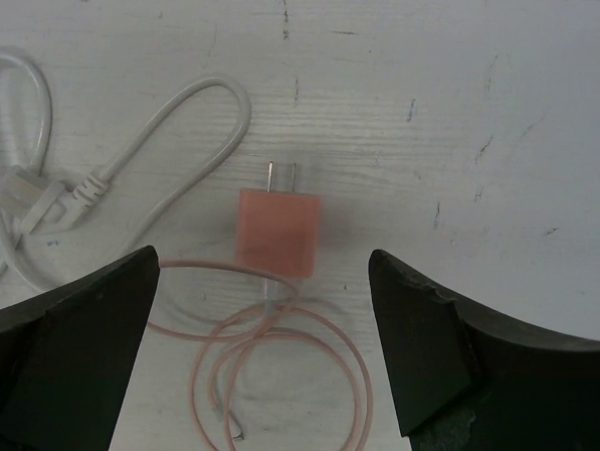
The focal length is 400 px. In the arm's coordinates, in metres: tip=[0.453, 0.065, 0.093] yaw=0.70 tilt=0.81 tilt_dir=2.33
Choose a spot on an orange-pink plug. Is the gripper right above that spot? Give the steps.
Orange-pink plug: pixel (276, 221)
Spot straight below the gripper: (272, 239)
Error right in the picture ≈ 0.002 m
Error up in the picture ≈ 0.009 m
Picture right, in the arm's axes = (cos(yaw), sin(yaw)) = (cos(0.70), sin(0.70)) = (0.765, 0.644)
Picture up, in the arm's axes = (-sin(yaw), cos(yaw)) = (-0.644, 0.765)
Move = error right * picture right + error up * picture up = 0.002 * (0.765, 0.644) + 0.009 * (-0.644, 0.765) = (-0.004, 0.008) m
Goal = tip + move = (0.453, 0.065) + (-0.004, 0.008) = (0.449, 0.073) m
Distance to move = sqrt((-0.004)^2 + 0.008^2) = 0.009 m
Lined up (within 0.02 m)? 0.009 < 0.02, so yes
